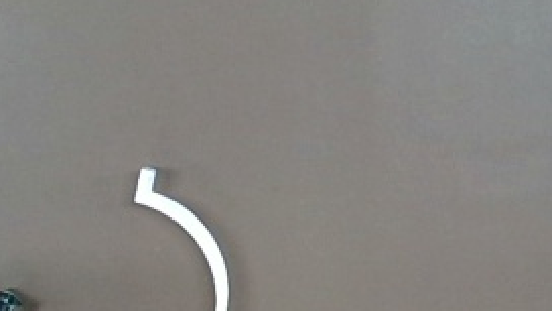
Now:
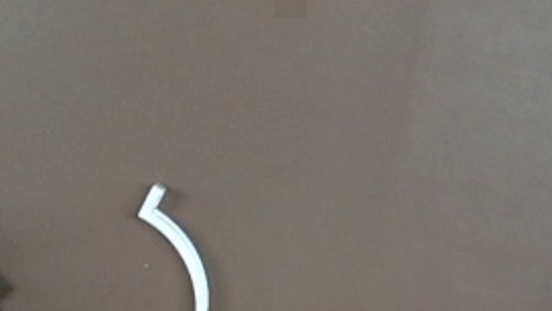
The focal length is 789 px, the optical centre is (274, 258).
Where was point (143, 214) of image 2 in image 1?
[139, 199]
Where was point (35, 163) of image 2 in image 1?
[26, 178]
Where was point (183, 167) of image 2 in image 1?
[167, 144]
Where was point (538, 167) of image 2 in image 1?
[517, 50]
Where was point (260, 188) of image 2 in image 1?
[246, 144]
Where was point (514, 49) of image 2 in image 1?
out of view
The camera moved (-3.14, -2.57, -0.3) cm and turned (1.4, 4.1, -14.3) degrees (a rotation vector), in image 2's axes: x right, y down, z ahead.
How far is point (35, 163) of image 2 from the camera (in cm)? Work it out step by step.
In image 1: (26, 178)
Lens distortion: small
Corrected for the turn = (26, 178) rotated by (-1.4, -4.1, 14.3) degrees = (-10, 128)
Shift in x = -10 - 35 = -45 px
Pixels from centre = -10 - 274 = -284 px
Depth = (focal length * move right - pixels from centre * move ahead) / shift = (789 * (-3.14) - (-284) * (-0.3)) / (-45) = (-2477.46 - 85.2) / (-45) = -2562.66 / (-45) = 56.9 cm
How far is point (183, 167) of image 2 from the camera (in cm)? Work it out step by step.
In image 1: (167, 144)
Lens distortion: small
Corrected for the turn = (167, 144) rotated by (-1.4, -4.1, 14.3) degrees = (139, 132)
Shift in x = 139 - 183 = -44 px
Pixels from centre = 139 - 274 = -135 px
Depth = (focal length * move right - pixels from centre * move ahead) / shift = (789 * (-3.14) - (-135) * (-0.3)) / (-44) = (-2477.46 - 40.5) / (-44) = -2517.96 / (-44) = 57.2 cm
